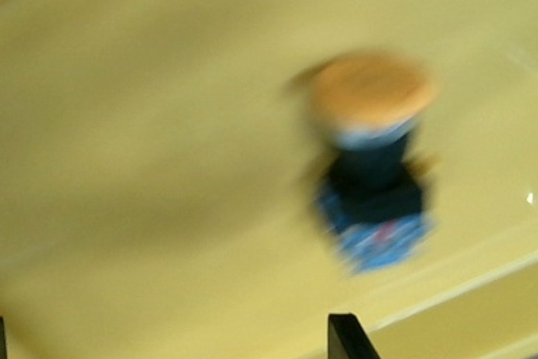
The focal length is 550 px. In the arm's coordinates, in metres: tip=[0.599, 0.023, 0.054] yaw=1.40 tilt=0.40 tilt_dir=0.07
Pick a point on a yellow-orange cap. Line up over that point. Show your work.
Yellow-orange cap: pixel (366, 89)
Where the gripper would land: (158, 208)
Offset right in the picture: about 0.072 m
Offset up in the picture: about 0.054 m
Picture right, in the arm's axes = (cos(yaw), sin(yaw)) = (cos(1.40), sin(1.40)) = (0.170, 0.985)
Picture up, in the arm's axes = (-sin(yaw), cos(yaw)) = (-0.985, 0.170)
Move = offset right * picture right + offset up * picture up = 0.072 * (0.170, 0.985) + 0.054 * (-0.985, 0.170) = (-0.041, 0.080) m
Goal = tip + move = (0.599, 0.023) + (-0.041, 0.080) = (0.558, 0.103) m
Length of the move = sqrt((-0.041)^2 + 0.080^2) = 0.090 m
Lined up already (within 0.02 m)? 0.090 >= 0.02, so no
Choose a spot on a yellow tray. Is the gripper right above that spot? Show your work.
Yellow tray: pixel (45, 130)
Where the gripper would land: (158, 208)
Offset right in the picture: about -0.037 m
Offset up in the picture: about 0.038 m
Picture right, in the arm's axes = (cos(yaw), sin(yaw)) = (cos(1.40), sin(1.40)) = (0.170, 0.985)
Picture up, in the arm's axes = (-sin(yaw), cos(yaw)) = (-0.985, 0.170)
Move = offset right * picture right + offset up * picture up = -0.037 * (0.170, 0.985) + 0.038 * (-0.985, 0.170) = (-0.044, -0.030) m
Goal = tip + move = (0.599, 0.023) + (-0.044, -0.030) = (0.555, -0.007) m
Length of the move = sqrt((-0.044)^2 + (-0.030)^2) = 0.053 m
Lined up (within 0.02 m)? 0.053 >= 0.02, so no
